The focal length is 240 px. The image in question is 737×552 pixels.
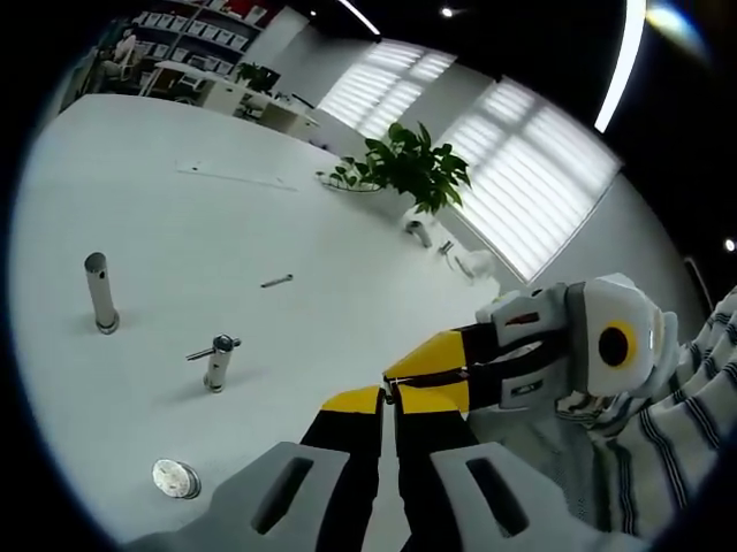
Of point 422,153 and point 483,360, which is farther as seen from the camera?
point 422,153

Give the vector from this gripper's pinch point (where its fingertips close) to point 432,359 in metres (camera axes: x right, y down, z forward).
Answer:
(0.023, -0.015, 0.013)

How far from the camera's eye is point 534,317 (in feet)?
0.433

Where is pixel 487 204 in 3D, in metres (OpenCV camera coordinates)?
(1.040, -0.778, 2.223)

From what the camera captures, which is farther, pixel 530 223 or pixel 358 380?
pixel 530 223

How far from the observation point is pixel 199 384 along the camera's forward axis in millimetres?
134

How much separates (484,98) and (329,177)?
2578 millimetres

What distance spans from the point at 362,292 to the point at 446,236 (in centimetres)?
129.9

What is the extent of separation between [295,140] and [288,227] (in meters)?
0.821

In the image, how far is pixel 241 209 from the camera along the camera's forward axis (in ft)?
1.066

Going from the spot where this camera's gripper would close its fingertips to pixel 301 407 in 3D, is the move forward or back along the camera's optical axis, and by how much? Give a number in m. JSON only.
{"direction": "forward", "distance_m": 0.069}

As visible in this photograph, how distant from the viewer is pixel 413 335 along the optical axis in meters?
0.401

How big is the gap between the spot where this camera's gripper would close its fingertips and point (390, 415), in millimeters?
154

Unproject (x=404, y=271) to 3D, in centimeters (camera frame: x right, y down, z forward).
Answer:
(4.8, -2.2, 58.8)

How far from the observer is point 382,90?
2.672 m

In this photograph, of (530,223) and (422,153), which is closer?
(422,153)

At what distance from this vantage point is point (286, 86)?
351.0 cm

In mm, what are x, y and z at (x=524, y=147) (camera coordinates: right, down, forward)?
(1455, -1390, 1952)

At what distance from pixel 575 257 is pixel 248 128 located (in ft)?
8.716

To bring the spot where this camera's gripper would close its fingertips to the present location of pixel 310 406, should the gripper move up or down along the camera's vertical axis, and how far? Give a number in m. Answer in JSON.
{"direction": "down", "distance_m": 0.055}

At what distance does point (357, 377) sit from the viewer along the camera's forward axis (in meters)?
0.255

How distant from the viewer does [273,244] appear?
1.068 feet

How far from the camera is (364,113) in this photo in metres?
2.839

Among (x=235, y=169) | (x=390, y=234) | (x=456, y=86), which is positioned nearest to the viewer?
(x=235, y=169)

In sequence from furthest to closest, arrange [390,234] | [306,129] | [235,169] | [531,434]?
[306,129] > [390,234] > [235,169] > [531,434]

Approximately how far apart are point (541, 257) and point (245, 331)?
250.3cm

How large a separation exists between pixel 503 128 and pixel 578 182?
38.69 inches
